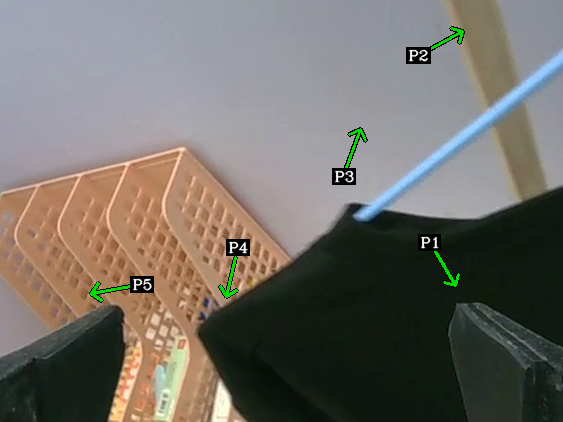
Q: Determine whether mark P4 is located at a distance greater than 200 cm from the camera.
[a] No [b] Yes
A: [a] No
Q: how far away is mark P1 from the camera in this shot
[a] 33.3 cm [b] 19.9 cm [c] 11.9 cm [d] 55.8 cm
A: [b] 19.9 cm
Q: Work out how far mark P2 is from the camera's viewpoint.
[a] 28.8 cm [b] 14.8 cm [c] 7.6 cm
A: [a] 28.8 cm
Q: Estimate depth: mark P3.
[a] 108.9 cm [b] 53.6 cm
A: [b] 53.6 cm
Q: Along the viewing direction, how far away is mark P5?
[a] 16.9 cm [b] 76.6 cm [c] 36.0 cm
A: [b] 76.6 cm
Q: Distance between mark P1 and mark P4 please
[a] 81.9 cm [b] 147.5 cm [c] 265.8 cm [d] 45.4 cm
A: [d] 45.4 cm
